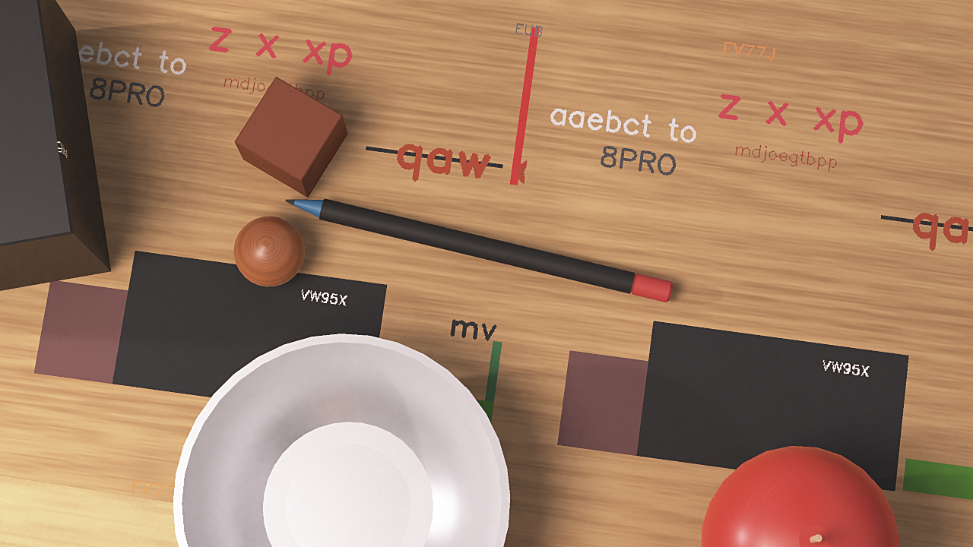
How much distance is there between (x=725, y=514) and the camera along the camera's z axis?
70.8 centimetres

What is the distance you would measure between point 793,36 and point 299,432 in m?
0.241

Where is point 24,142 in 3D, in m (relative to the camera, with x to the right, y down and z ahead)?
(-0.158, -0.045, 0.707)

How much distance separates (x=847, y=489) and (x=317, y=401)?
19.4 centimetres

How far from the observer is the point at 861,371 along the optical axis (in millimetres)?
766

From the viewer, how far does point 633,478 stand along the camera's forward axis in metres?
0.759

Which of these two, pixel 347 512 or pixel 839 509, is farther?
pixel 347 512

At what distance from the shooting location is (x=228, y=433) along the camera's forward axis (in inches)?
29.15

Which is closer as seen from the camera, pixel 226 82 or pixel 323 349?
pixel 323 349

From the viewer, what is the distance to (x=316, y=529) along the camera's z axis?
29.59 inches

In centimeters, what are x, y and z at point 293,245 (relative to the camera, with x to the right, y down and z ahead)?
(-7.1, -1.0, 75.3)

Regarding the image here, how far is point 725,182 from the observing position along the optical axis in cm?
77.9

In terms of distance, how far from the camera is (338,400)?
754 mm

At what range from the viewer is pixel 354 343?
2.394 feet

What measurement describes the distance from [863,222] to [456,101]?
16.0 centimetres

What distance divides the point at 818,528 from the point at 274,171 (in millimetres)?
238

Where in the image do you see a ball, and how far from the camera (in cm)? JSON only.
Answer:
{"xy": [269, 251], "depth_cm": 74.8}
